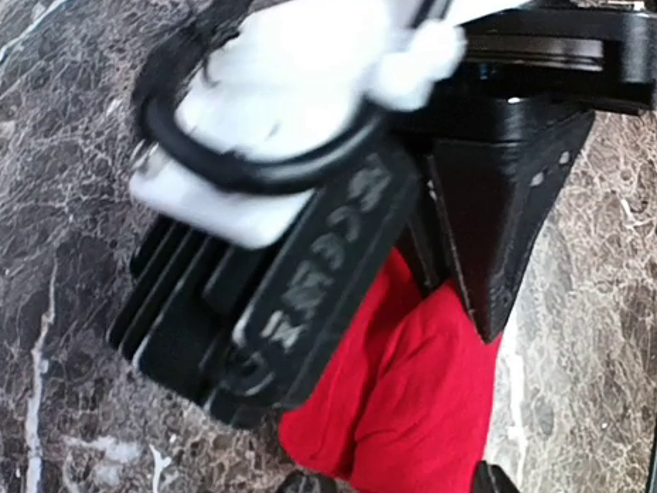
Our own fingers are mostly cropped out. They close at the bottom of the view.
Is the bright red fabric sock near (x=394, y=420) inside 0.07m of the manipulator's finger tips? Yep.
